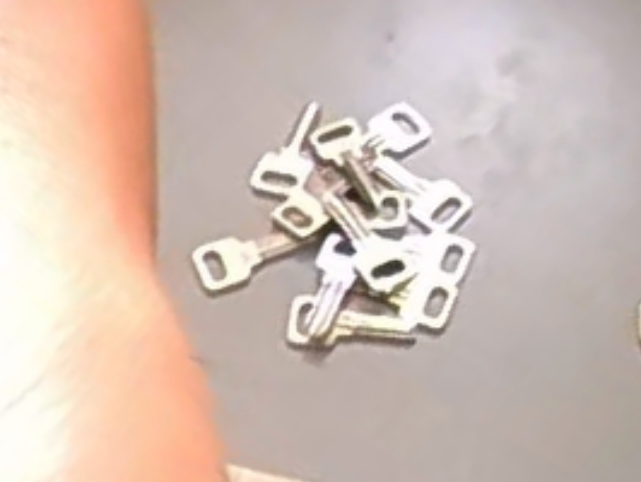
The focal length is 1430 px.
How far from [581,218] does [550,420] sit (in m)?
0.077

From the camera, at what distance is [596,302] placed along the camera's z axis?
18.48 inches

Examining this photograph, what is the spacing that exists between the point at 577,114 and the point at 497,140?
0.031m

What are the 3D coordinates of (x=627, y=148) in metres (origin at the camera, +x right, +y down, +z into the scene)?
(0.109, -0.033, 0.504)

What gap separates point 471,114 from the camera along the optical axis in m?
0.520

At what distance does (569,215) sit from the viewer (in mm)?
490

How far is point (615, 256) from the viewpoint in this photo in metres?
0.478

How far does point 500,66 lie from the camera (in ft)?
1.726

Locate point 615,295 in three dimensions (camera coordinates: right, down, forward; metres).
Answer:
(0.097, 0.018, 0.470)

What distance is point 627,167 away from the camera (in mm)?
500

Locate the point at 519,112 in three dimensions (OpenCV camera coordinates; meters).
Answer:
(0.071, -0.046, 0.513)

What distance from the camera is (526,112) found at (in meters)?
0.513

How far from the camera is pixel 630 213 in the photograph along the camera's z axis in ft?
1.600

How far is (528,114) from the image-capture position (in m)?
0.512
